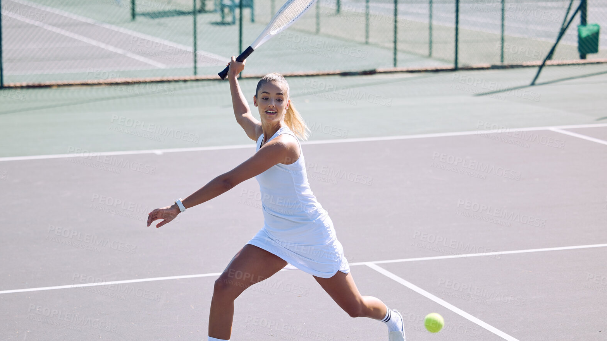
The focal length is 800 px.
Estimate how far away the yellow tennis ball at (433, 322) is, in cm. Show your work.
Endpoints: (424, 323), (444, 323)
Actual size ≈ 15.6 cm
Size in pixels = 444 − 424 = 20 px
Depth = focal length × actual size ÷ size in pixels = 800 × 15.6 ÷ 20 = 624.0 cm
